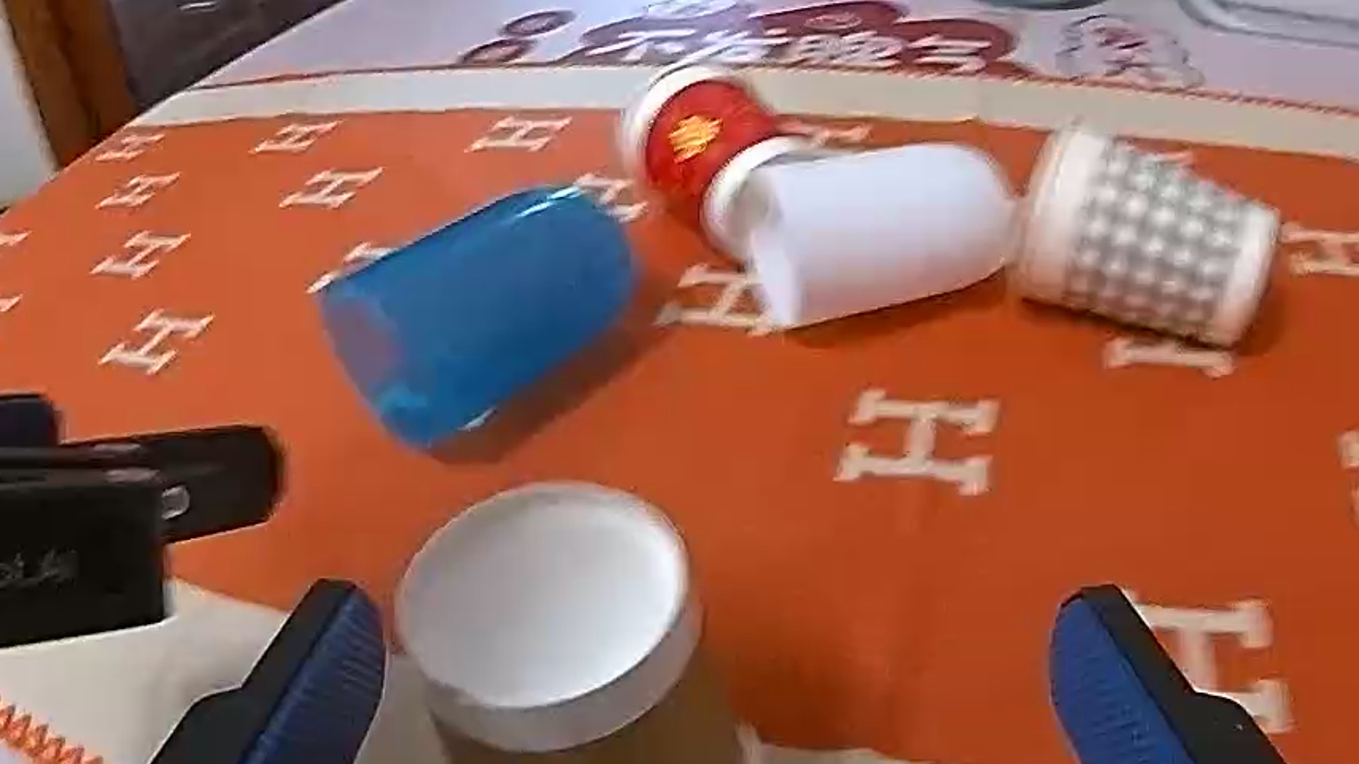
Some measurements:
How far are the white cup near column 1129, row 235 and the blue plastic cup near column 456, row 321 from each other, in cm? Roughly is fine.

23

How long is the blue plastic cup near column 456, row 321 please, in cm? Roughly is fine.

12

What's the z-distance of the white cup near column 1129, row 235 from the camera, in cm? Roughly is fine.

32

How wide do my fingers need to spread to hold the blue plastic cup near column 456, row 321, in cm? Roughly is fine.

7

